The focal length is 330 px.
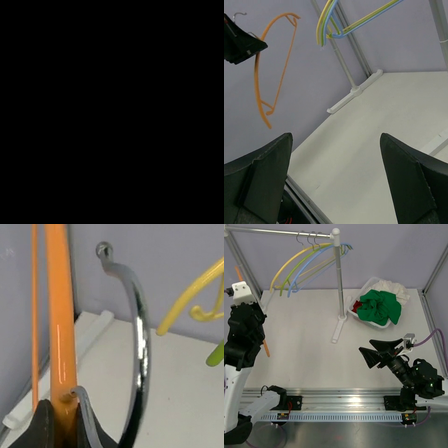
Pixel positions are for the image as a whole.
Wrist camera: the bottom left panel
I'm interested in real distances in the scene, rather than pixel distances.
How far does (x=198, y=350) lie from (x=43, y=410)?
2.200 feet

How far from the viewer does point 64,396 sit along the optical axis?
0.126 metres

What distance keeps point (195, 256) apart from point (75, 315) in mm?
332

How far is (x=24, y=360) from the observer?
0.681 metres

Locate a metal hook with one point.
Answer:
[139,348]

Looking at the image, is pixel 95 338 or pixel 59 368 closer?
pixel 59 368

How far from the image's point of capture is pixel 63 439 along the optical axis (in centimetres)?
11.0

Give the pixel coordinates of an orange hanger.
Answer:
[59,322]

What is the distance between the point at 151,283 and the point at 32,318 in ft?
0.868

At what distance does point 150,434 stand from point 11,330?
1.069ft

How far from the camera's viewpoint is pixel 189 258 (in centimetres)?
66.0

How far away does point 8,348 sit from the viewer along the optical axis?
61.3cm

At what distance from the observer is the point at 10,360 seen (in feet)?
2.061

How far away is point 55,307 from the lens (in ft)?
0.466

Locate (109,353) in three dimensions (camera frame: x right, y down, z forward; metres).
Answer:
(-0.007, 0.041, 0.745)

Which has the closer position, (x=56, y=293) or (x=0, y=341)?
(x=56, y=293)

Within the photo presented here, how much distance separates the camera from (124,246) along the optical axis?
0.687m

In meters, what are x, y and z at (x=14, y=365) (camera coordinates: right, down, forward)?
(-0.200, 0.060, 0.651)

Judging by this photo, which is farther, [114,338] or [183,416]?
[114,338]
